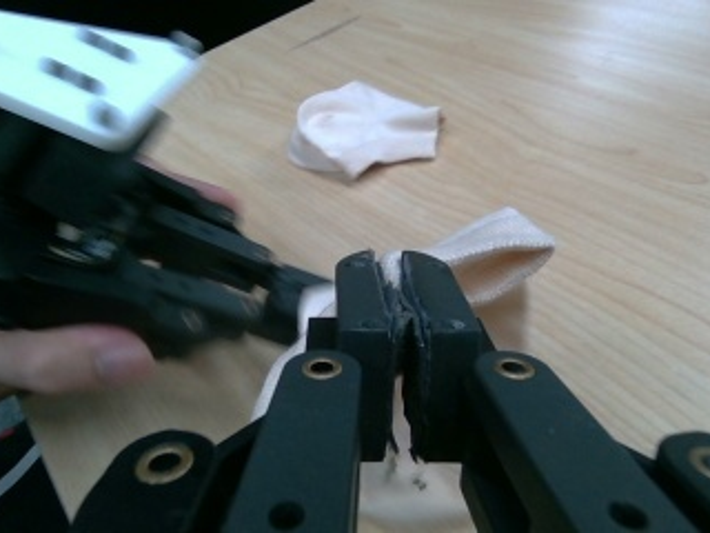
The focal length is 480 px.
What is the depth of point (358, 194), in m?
0.303
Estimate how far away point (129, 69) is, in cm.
13.6
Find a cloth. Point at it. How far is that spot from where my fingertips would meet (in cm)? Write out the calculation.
Where the fingertips would meet: pixel (387, 294), depth ~ 11.2 cm
Cloth: pixel (362, 127), depth ~ 32.4 cm
Forward = object depth - fingertip depth = 32.4 - 11.2 = 21.2 cm
Right of the fingertips ~ 0.0 cm
Down from the fingertips ~ -9.9 cm
Straight-line distance = sqrt(forward**2 + right**2 + down**2) = sqrt(21.2**2 + 0.0**2 + (-9.9)**2) = 23.4 cm
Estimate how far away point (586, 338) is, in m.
0.218
